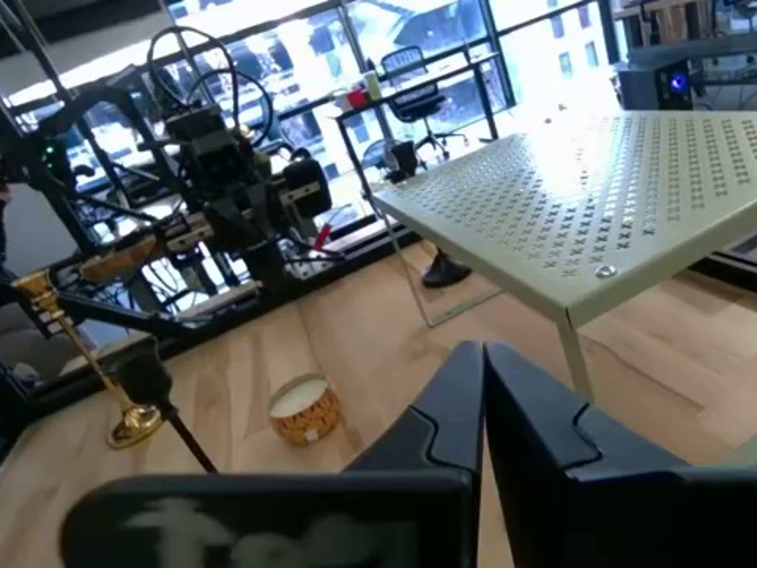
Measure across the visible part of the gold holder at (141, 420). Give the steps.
Physical span ≈ 19.6 cm
Edge pixels: (40, 271), (141, 439)
Span in the image = √((141 - 40)² + (439 - 271)²) = 196 px
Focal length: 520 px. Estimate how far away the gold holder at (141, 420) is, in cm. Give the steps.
Distance = focal length · physical span / span in the image = 520 · 19.6 / 196 = 52.0 cm
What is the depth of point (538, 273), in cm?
25.0
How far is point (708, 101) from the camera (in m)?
3.337
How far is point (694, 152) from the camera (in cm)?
32.2
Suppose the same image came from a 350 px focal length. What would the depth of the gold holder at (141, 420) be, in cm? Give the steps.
Distance = focal length · physical span / span in the image = 350 · 19.6 / 196 = 35.0 cm
